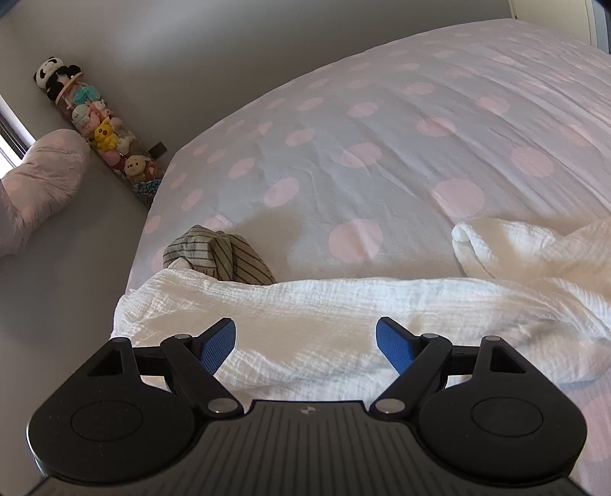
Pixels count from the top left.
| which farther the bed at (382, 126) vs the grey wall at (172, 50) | grey wall |
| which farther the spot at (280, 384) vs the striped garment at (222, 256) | striped garment at (222, 256) |
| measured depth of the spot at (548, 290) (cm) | 16 |
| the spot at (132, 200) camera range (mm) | 1706 |
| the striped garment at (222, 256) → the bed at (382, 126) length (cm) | 37 |
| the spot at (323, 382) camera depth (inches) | 8 |
